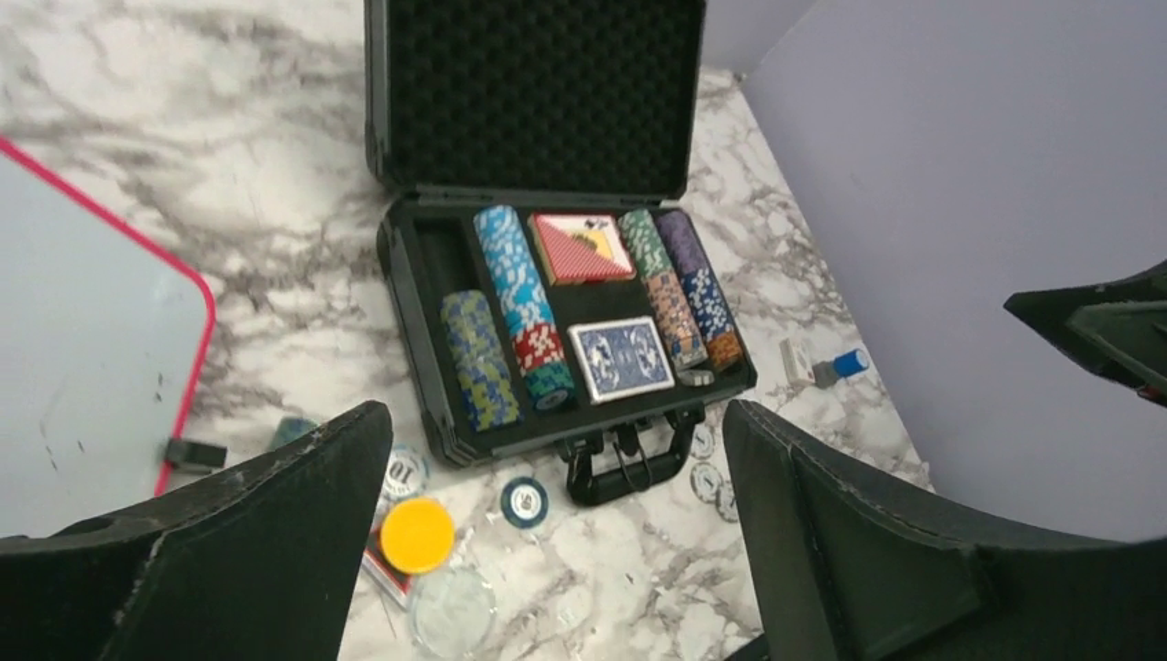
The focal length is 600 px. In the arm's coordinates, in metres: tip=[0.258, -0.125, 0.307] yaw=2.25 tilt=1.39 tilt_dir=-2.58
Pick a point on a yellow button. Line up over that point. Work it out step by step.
Yellow button: at (419, 523)
Going straight down, the gripper lands at: (315, 555)
Gap right in the image: about 0.060 m
Gap up in the image: about 0.023 m
Image right, in the arm's axes = (cos(yaw), sin(yaw)) = (cos(2.25), sin(2.25)) = (-0.628, 0.778)
Image up, in the arm's axes = (-sin(yaw), cos(yaw)) = (-0.778, -0.628)
Move = gap right * image right + gap up * image up = 0.060 * (-0.628, 0.778) + 0.023 * (-0.778, -0.628) = (-0.056, 0.032) m
Target = tip + move = (0.258, -0.125) + (-0.056, 0.032) = (0.202, -0.093) m
Distance to move = sqrt((-0.056)^2 + 0.032^2) = 0.064 m
Lined up before the move (within 0.02 m)? 0.064 >= 0.02, so no
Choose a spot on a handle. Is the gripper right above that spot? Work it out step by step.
Handle: at (593, 489)
Going straight down, the gripper lands at: (315, 555)
Gap right in the image: about 0.196 m
Gap up in the image: about 0.063 m
Image right, in the arm's axes = (cos(yaw), sin(yaw)) = (cos(2.25), sin(2.25)) = (-0.628, 0.778)
Image up, in the arm's axes = (-sin(yaw), cos(yaw)) = (-0.778, -0.628)
Move = gap right * image right + gap up * image up = 0.196 * (-0.628, 0.778) + 0.063 * (-0.778, -0.628) = (-0.172, 0.113) m
Target = tip + move = (0.258, -0.125) + (-0.172, 0.113) = (0.086, -0.012) m
Distance to move = sqrt((-0.172)^2 + 0.113^2) = 0.206 m
Lined up (within 0.02 m)? 0.206 >= 0.02, so no
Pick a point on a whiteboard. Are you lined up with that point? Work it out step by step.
Whiteboard: at (108, 309)
Going straight down, the gripper lands at: (315, 555)
Gap right in the image: about -0.133 m
Gap up in the image: about 0.097 m
Image right, in the arm's axes = (cos(yaw), sin(yaw)) = (cos(2.25), sin(2.25)) = (-0.628, 0.778)
Image up, in the arm's axes = (-sin(yaw), cos(yaw)) = (-0.778, -0.628)
Move = gap right * image right + gap up * image up = -0.133 * (-0.628, 0.778) + 0.097 * (-0.778, -0.628) = (0.008, -0.164) m
Target = tip + move = (0.258, -0.125) + (0.008, -0.164) = (0.266, -0.289) m
Distance to move = sqrt(0.008^2 + (-0.164)^2) = 0.164 m
Lined up (within 0.02 m)? 0.164 >= 0.02, so no
